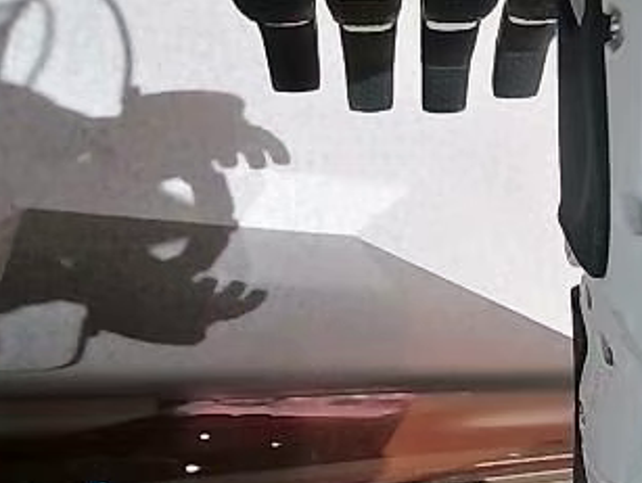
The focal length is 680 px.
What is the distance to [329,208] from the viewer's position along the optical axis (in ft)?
2.094

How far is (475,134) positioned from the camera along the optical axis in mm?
692

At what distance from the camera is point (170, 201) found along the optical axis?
588 millimetres

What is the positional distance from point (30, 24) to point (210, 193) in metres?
0.194

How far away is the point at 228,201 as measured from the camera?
0.605 metres

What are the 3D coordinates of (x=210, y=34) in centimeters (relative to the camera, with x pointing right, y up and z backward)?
(-9.8, 18.4, -59.1)

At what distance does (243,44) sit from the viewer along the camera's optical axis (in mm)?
602

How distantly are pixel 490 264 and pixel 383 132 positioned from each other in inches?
7.30

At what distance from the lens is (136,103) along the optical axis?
575 mm

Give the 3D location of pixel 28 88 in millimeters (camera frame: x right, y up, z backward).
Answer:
(-228, 122, -549)

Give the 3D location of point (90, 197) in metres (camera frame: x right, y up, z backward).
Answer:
(-0.182, 0.038, -0.565)

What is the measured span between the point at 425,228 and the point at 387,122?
115mm

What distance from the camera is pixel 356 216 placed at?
0.648m

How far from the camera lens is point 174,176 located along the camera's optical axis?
58.7 centimetres

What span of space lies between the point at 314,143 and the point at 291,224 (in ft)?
0.260

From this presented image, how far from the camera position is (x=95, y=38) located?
56.2 cm
